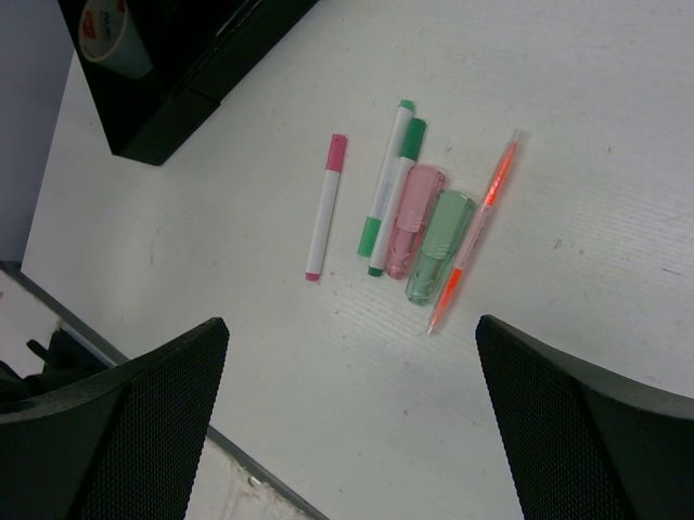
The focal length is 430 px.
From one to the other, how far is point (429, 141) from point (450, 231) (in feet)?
0.235

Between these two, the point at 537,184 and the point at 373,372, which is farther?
the point at 373,372

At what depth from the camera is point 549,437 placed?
0.308 feet

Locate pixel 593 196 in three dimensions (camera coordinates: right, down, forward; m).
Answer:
(0.149, -0.044, 0.265)

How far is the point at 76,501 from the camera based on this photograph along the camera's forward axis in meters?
0.069

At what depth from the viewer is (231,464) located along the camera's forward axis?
0.388 m

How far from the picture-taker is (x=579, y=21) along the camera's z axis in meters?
0.273

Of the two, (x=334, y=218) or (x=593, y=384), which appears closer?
(x=593, y=384)

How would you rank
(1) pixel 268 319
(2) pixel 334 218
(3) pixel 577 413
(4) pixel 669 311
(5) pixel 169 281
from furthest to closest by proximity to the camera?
(5) pixel 169 281 → (1) pixel 268 319 → (2) pixel 334 218 → (4) pixel 669 311 → (3) pixel 577 413

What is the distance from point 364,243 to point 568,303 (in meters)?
0.148

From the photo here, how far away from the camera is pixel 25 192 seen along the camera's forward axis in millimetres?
604

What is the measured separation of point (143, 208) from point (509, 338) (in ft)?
1.505

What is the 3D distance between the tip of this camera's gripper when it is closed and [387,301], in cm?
18.1

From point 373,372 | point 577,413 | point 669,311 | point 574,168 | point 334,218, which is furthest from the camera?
point 334,218

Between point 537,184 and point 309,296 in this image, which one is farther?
point 309,296

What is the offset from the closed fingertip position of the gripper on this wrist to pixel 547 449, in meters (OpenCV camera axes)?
(0.045, 0.023, -0.054)

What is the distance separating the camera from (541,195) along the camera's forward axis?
10.98 inches

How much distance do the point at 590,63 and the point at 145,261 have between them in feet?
1.466

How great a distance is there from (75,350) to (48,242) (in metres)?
0.166

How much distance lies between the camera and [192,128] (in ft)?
1.414

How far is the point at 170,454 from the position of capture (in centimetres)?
10.3

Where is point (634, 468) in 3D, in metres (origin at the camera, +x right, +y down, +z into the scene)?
(0.043, 0.031, 0.065)

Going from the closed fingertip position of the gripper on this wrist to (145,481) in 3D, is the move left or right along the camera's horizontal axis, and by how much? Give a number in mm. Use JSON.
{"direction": "left", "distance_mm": 44}

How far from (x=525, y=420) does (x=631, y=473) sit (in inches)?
1.61

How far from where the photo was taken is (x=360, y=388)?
33.6 cm

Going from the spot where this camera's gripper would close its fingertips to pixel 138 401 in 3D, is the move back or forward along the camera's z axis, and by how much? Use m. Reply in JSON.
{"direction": "back", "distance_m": 0.061}

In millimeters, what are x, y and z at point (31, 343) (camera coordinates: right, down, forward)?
(-401, 96, 522)
